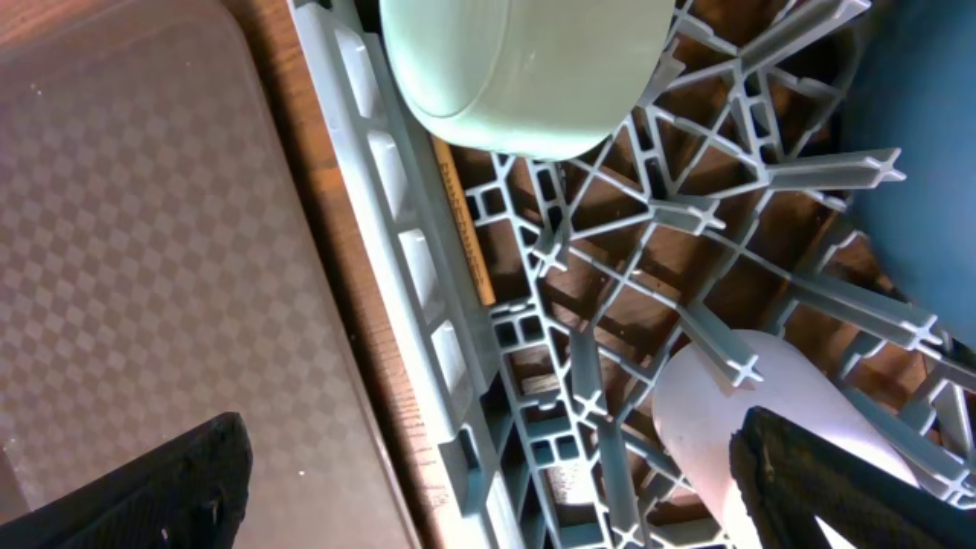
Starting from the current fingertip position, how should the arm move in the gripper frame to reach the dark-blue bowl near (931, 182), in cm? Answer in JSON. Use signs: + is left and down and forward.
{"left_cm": -14.1, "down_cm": -3.3, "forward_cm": 8.2}

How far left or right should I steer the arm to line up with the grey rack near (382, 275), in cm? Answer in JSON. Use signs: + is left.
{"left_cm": 3.6}

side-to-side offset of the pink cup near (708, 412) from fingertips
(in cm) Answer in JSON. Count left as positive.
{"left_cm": -8.5}

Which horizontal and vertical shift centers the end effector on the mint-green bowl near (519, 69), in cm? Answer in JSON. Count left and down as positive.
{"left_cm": -1.0, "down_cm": -6.5}

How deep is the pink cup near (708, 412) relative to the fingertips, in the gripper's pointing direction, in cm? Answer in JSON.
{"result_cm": 7.7}

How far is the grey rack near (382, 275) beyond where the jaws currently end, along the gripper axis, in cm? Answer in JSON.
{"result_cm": 8.5}

